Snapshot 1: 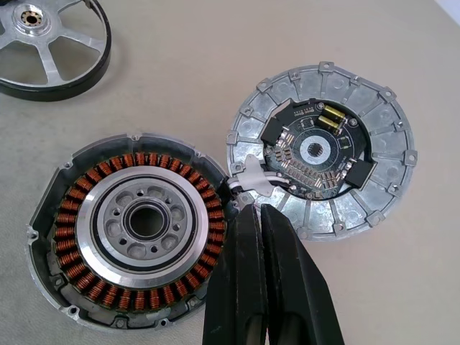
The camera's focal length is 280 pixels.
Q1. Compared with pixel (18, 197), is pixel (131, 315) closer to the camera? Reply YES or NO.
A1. YES.

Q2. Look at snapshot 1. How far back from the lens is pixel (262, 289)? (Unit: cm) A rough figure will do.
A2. 6cm.

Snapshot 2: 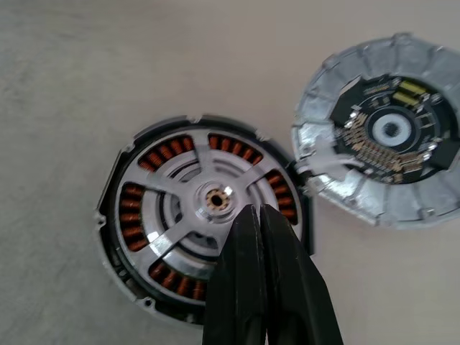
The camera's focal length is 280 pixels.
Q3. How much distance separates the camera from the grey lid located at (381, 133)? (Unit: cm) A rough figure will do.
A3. 13cm.

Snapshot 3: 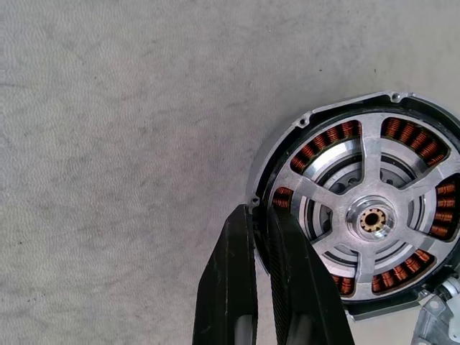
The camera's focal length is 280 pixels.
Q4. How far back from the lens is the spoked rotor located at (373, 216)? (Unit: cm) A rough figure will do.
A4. 10cm.

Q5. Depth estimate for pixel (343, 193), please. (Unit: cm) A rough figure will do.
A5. 10cm.

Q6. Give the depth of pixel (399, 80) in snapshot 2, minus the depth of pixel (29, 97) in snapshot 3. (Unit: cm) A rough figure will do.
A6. 3cm.

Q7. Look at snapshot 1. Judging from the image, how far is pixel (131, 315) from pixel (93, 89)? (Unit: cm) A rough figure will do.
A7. 14cm.

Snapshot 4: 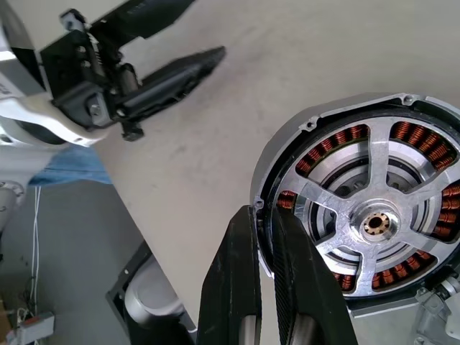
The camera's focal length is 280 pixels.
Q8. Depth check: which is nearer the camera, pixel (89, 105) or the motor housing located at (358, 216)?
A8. The motor housing located at (358, 216).

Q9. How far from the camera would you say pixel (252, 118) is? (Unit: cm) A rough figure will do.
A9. 22cm.

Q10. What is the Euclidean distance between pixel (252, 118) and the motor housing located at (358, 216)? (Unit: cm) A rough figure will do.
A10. 14cm.

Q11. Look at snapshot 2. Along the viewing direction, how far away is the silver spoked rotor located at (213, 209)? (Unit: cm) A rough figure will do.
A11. 10cm.

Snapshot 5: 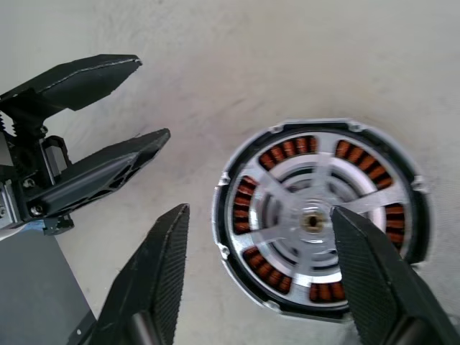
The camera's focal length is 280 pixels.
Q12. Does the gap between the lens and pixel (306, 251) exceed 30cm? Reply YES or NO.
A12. NO.

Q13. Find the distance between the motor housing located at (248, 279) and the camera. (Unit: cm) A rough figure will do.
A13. 13cm.

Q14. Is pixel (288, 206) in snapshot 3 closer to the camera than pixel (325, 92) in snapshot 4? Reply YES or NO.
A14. YES.

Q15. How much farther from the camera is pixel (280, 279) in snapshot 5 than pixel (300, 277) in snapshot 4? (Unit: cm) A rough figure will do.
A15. 6cm.

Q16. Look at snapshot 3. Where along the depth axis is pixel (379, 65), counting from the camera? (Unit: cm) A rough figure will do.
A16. 15cm.

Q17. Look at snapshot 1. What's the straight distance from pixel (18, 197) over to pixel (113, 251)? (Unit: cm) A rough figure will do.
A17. 6cm.

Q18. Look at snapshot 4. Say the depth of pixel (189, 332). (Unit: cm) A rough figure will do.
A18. 43cm.

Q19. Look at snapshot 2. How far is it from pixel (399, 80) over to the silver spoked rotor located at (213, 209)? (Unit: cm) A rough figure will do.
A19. 10cm.

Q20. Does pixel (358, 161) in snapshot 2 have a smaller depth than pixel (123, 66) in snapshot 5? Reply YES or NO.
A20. YES.

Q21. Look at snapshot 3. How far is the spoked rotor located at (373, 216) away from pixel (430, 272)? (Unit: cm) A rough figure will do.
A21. 3cm.

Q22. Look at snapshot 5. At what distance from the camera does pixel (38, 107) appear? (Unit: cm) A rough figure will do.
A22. 15cm.

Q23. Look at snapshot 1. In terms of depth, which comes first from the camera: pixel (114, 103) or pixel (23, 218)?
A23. Pixel (23, 218).

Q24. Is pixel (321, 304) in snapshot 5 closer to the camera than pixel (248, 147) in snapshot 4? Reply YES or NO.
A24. YES.

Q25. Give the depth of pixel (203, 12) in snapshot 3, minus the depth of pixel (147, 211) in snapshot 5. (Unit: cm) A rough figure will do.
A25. -10cm.

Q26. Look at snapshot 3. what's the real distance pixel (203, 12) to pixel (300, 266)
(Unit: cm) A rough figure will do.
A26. 10cm.

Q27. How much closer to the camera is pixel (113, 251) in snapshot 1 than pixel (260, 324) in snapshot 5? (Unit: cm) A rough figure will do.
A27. 5cm.

